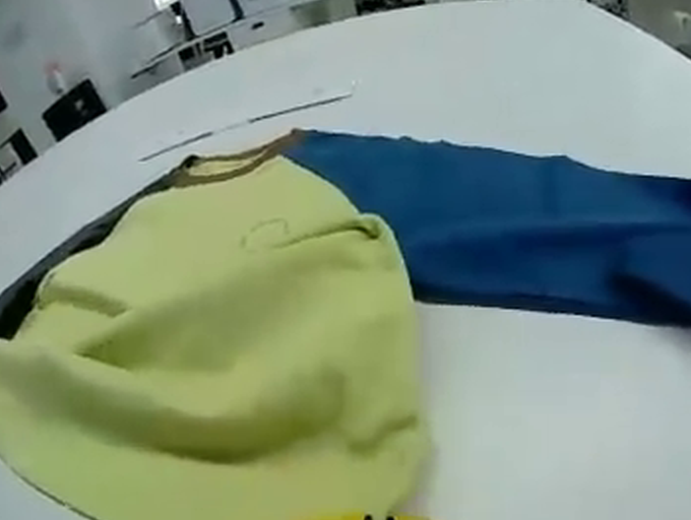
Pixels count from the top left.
How much more depth does point [50, 117] have than point [369, 251]? [centimeters] Write numbers in words. One hundred ninety-seven centimetres
In terms of depth, which comes first from the camera: point [34, 253] or point [375, 495]? Point [375, 495]
camera to point [477, 455] distance pls
[centimeters] Write numbers in words. Thirteen centimetres
Range to point [449, 286]? [centimeters] Write numbers in words. Eighteen centimetres
Does point [77, 168] sit beyond the 30 centimetres mark from the camera? True or false? True
